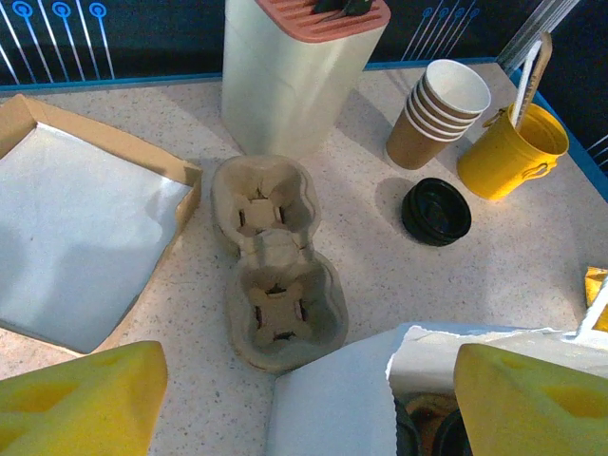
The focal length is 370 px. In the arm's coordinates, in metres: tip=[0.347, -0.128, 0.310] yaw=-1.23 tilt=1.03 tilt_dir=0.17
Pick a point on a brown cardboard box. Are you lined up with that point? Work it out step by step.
Brown cardboard box: at (115, 144)
Going straight down, the gripper lands at: (220, 420)
Gap right in the picture ≈ -0.153 m
Gap up in the picture ≈ 0.269 m
Picture right, in the arm's axes = (cos(yaw), sin(yaw)) = (cos(-1.23), sin(-1.23)) = (0.334, -0.942)
Picture up, in the arm's axes = (-sin(yaw), cos(yaw)) = (0.942, 0.334)
Move = gap right × picture right + gap up × picture up = -0.153 × (0.334, -0.942) + 0.269 × (0.942, 0.334) = (0.202, 0.234) m
Target = tip + move = (0.347, -0.128) + (0.202, 0.234) = (0.549, 0.106) m
Distance to move = √(0.202² + 0.234²) = 0.309 m
Lined up (within 0.02 m)? 0.309 ≥ 0.02, so no
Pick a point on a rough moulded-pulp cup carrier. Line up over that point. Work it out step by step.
Rough moulded-pulp cup carrier: at (270, 262)
Going straight down, the gripper lands at: (220, 420)
Gap right in the picture ≈ 0.024 m
Gap up in the picture ≈ 0.127 m
Picture right, in the arm's axes = (cos(yaw), sin(yaw)) = (cos(-1.23), sin(-1.23)) = (0.334, -0.942)
Picture up, in the arm's axes = (-sin(yaw), cos(yaw)) = (0.942, 0.334)
Move = gap right × picture right + gap up × picture up = 0.024 × (0.334, -0.942) + 0.127 × (0.942, 0.334) = (0.128, 0.020) m
Target = tip + move = (0.347, -0.128) + (0.128, 0.020) = (0.475, -0.108) m
Distance to move = √(0.128² + 0.020²) = 0.130 m
Lined up before the move (within 0.02 m)? 0.130 ≥ 0.02, so no
